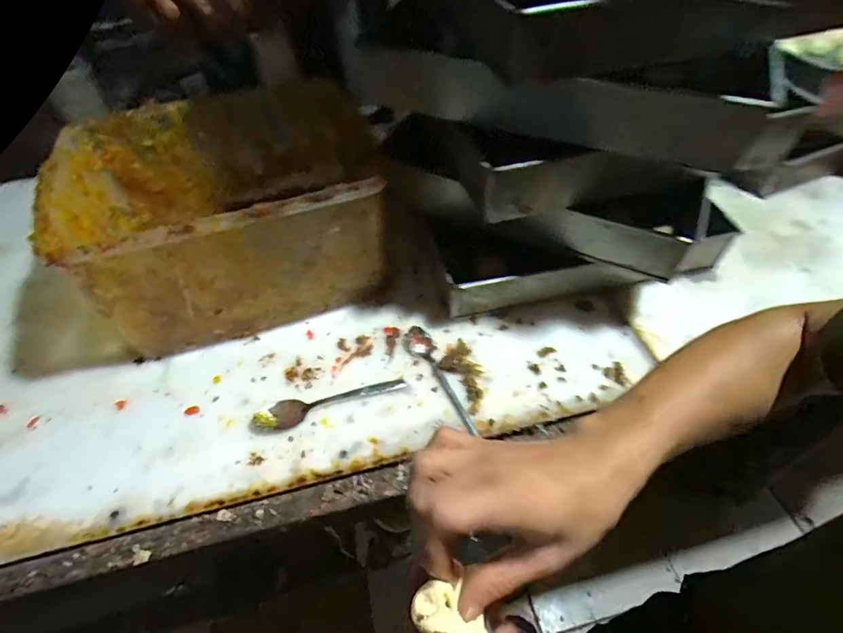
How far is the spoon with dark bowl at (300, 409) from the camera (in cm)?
52.2
